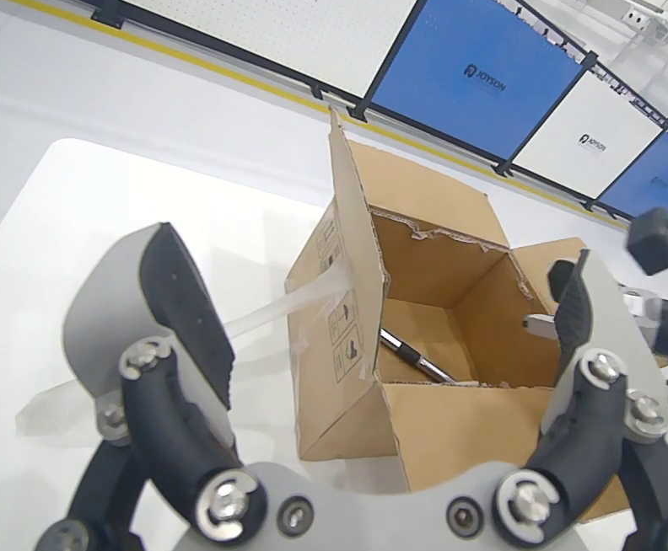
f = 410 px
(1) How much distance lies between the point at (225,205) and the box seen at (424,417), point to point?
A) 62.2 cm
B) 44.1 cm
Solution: B
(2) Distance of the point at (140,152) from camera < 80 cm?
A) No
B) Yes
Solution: A
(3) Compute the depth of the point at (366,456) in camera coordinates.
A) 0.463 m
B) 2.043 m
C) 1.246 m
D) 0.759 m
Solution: A
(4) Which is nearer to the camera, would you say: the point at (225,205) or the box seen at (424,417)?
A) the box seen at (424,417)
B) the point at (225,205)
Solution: A
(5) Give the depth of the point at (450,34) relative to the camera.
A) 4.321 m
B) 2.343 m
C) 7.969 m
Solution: B
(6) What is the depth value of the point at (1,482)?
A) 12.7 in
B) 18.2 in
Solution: A
